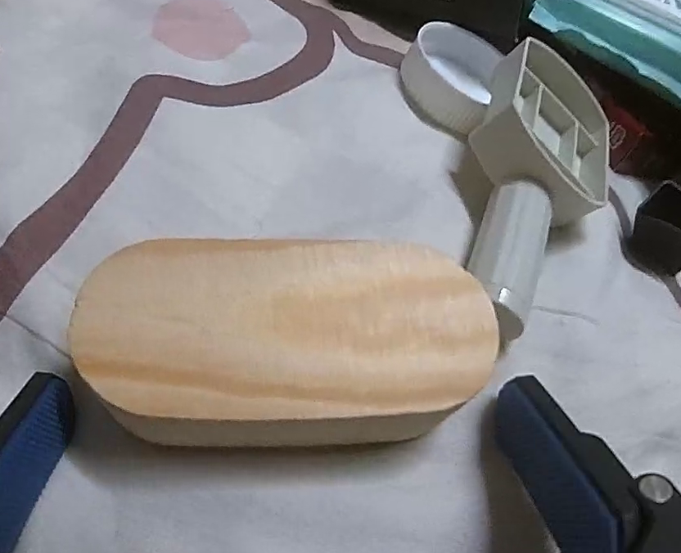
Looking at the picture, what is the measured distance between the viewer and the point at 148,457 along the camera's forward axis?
3.43 inches

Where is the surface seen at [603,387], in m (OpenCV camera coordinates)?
(0.070, 0.030, 0.119)

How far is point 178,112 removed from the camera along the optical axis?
13.9 cm

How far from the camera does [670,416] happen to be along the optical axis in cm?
11.6

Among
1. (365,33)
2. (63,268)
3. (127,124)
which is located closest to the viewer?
(63,268)

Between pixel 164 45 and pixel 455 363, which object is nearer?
pixel 455 363

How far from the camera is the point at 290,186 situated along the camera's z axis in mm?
136

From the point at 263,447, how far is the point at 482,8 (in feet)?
0.59

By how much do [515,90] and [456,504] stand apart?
113 mm

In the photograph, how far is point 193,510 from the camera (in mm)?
83

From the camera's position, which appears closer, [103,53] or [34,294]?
[34,294]

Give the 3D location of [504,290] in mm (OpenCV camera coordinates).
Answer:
(40, 4, 118)

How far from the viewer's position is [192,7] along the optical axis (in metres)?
0.17

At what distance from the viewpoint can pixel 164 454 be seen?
0.289 ft

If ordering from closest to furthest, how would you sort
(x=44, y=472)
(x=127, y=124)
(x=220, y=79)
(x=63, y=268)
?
(x=44, y=472)
(x=63, y=268)
(x=127, y=124)
(x=220, y=79)

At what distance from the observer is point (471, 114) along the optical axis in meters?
0.16

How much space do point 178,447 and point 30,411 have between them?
29 mm

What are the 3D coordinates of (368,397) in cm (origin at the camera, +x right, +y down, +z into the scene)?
(0.5, 2.1, 8.5)

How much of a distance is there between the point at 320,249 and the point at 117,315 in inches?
1.58

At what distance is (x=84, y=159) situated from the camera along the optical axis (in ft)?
0.39

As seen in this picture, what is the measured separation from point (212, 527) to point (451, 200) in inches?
4.31

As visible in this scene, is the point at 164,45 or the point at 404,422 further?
the point at 164,45
